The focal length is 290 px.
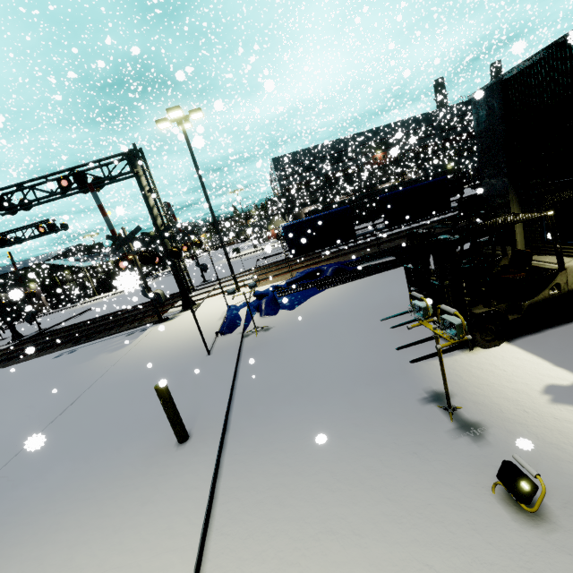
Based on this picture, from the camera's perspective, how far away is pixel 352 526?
3156 mm

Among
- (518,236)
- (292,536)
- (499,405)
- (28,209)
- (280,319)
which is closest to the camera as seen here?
(292,536)

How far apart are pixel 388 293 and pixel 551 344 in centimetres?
513

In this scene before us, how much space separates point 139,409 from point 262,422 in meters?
3.42

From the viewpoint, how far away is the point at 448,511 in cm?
303

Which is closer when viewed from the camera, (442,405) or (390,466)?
(390,466)

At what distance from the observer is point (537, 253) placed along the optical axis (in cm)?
738

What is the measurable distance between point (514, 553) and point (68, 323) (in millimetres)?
34703

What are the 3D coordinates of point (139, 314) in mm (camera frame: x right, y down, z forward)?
(-10241, 1961, 19922)

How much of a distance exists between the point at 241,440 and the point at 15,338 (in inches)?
1216

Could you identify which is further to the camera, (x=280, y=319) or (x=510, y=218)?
(x=280, y=319)

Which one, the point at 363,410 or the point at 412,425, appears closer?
the point at 412,425

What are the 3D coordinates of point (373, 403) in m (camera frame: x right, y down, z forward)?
(1.50, 2.01, 4.93)

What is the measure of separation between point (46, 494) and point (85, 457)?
759 millimetres

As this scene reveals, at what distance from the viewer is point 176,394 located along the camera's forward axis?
7.00 m

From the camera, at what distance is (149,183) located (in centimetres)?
1488

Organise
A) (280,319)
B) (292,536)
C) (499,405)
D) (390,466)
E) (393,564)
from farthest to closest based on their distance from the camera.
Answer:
1. (280,319)
2. (499,405)
3. (390,466)
4. (292,536)
5. (393,564)

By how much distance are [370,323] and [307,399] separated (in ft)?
11.0

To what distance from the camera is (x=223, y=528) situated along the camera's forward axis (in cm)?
356

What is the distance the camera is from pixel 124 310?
24359mm

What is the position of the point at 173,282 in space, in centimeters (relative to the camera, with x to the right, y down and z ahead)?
(-1487, -53, 3762)

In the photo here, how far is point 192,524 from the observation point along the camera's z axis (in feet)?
11.7

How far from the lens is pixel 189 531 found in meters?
3.49
